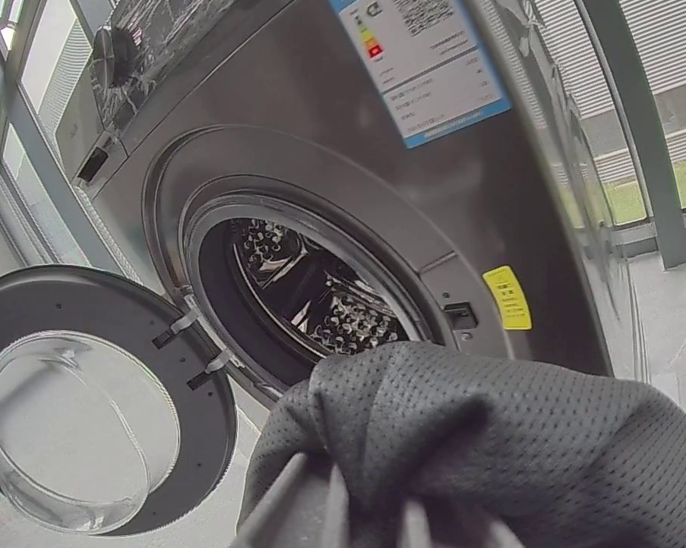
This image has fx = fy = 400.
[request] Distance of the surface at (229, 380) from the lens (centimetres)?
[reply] Approx. 60.4 centimetres.
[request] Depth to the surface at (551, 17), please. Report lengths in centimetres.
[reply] Approx. 65.1 centimetres.
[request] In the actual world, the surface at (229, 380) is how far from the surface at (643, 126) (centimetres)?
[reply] Approx. 88.8 centimetres.
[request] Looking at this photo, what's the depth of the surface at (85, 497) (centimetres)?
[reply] Approx. 51.9 centimetres.
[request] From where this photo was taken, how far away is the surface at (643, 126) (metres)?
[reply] Approx. 0.615 metres.
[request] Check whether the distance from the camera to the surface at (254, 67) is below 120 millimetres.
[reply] Nope.
